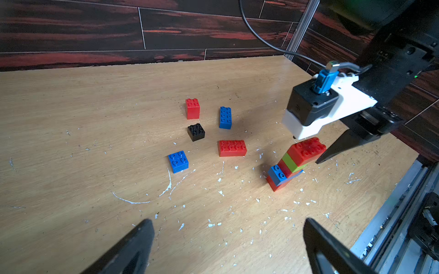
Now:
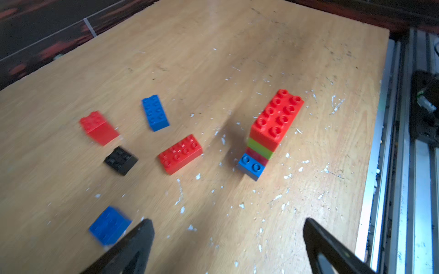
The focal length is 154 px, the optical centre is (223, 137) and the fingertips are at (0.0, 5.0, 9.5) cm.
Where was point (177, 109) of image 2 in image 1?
[237, 123]
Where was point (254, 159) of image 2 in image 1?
[281, 170]
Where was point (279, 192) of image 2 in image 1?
[287, 208]
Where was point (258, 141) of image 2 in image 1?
[290, 156]
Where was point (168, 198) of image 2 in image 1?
[213, 168]
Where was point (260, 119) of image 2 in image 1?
[297, 144]
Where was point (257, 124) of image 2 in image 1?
[295, 145]
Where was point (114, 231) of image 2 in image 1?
[181, 164]
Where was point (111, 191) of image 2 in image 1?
[183, 145]
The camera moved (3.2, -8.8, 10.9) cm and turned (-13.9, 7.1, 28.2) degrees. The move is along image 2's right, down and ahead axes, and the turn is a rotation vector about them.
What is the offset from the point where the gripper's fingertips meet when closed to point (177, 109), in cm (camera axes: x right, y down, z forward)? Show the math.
In image 1: (237, 123)
Lens distortion: small
Without the rotation = (237, 123) rotated by (13.9, -7.1, -28.2) degrees = (201, 85)
Disparity in x = 201 - 177 = 24 px
Pixels from centre = 201 - 223 = -22 px
Depth = (focal length * move right - pixels from centre * move ahead) / disparity = (154 * 3.2 - (-22) * 10.9) / 24 = (492.8 - (-239.8)) / 24 = 732.6 / 24 = 30.5 cm
Right of the camera: about -9.3 cm
Down from the camera: about -5.3 cm
From the fingertips = (right, down, depth) - fingertips = (-9.3, -5.3, 30.5) - (0.0, 5.0, 9.5) = (-9.3, -10.3, 21.0) cm
Would the fingertips close on that exact spot? no
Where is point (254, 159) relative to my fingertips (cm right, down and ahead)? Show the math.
In image 1: (281, 170)
Lens distortion: small
Without the rotation = (281, 170) rotated by (13.9, -7.1, -28.2) degrees = (260, 108)
Disparity in y = 108 - 159 = -51 px
Pixels from centre = 108 - 137 = -29 px
Depth = (focal length * move down - pixels from centre * move ahead) / disparity = (154 * (-8.8) - (-29) * 10.9) / (-51) = (-1355.2 - (-316.1)) / (-51) = -1039.1 / (-51) = 20.4 cm
Right of the camera: about 4.0 cm
Down from the camera: about 2.7 cm
From the fingertips = (right, down, depth) - fingertips = (4.0, 2.7, 20.4) - (0.0, 5.0, 9.5) = (4.0, -2.3, 10.9) cm
Would the fingertips close on that exact spot? no
